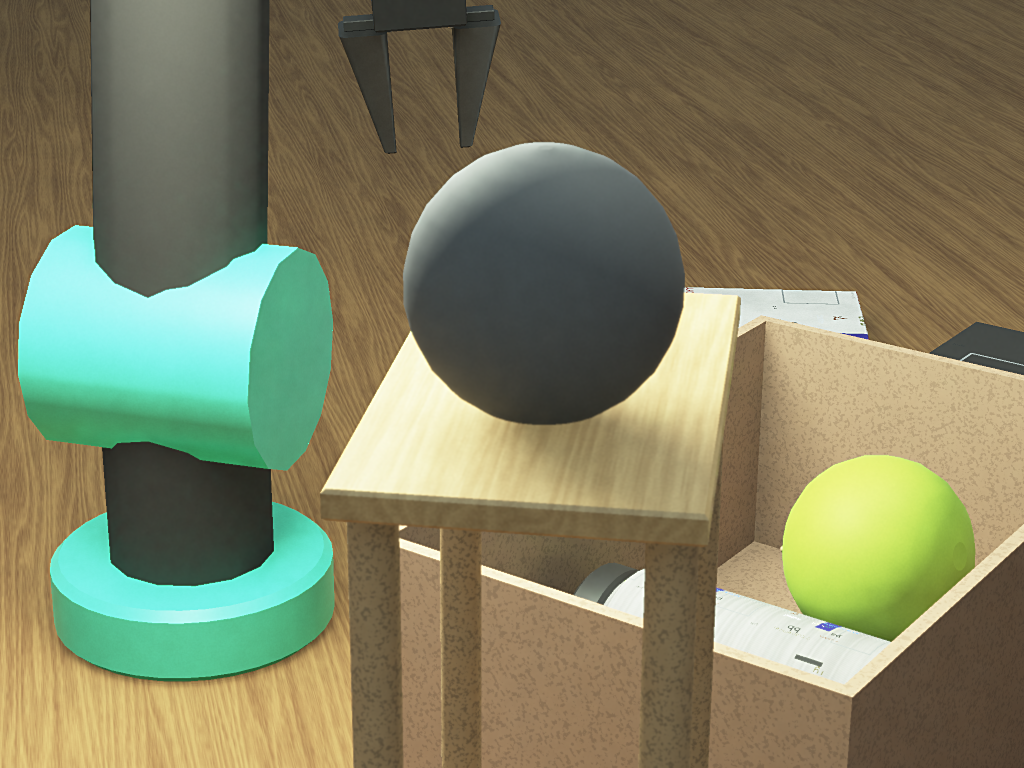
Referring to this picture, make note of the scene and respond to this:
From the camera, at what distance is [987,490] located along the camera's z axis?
3.153 ft

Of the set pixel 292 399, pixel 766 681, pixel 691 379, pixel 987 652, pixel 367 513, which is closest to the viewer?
pixel 367 513

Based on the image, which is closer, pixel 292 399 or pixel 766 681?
pixel 766 681

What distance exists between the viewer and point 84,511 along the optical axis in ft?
3.55

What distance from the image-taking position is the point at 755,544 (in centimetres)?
104.3

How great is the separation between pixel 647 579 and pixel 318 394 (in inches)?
19.20

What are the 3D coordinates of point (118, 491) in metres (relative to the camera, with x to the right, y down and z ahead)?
(-0.173, 0.047, 0.924)

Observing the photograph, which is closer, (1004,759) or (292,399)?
(1004,759)

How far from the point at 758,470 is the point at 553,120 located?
0.84m

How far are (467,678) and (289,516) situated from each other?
1.249ft

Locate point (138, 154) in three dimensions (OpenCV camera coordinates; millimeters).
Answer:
(-155, -95, 869)

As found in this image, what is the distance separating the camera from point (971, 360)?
1099 millimetres

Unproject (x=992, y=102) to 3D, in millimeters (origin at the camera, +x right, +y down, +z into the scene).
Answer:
(432, -253, 1886)

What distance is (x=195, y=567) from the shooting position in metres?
0.93

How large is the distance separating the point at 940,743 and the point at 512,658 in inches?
6.19

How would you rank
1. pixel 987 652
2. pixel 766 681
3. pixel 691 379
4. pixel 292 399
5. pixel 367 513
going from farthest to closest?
1. pixel 292 399
2. pixel 987 652
3. pixel 766 681
4. pixel 691 379
5. pixel 367 513

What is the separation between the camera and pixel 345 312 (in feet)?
4.47

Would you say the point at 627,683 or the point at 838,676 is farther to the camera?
the point at 838,676

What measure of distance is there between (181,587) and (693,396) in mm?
458

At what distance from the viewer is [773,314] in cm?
128.2

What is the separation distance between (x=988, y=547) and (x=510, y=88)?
1.04 meters

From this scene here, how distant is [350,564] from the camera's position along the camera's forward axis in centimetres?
48.7

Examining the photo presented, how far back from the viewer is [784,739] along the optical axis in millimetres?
698
